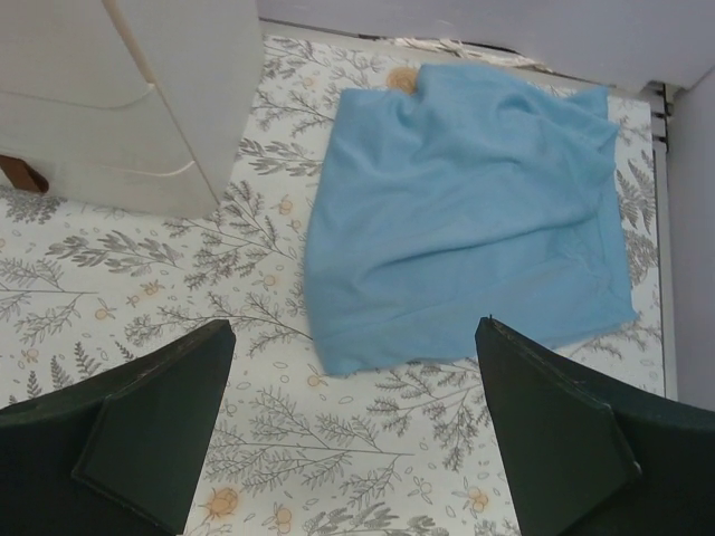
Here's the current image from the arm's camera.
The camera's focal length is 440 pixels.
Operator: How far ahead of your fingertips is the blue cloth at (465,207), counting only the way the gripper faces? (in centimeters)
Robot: 18.6 centimeters.
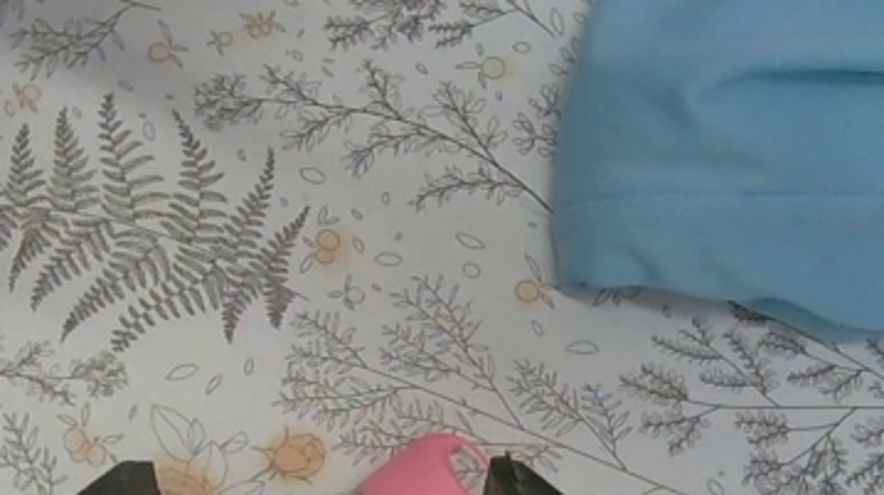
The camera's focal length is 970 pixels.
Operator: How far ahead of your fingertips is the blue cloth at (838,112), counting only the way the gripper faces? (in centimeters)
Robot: 18.1 centimeters.
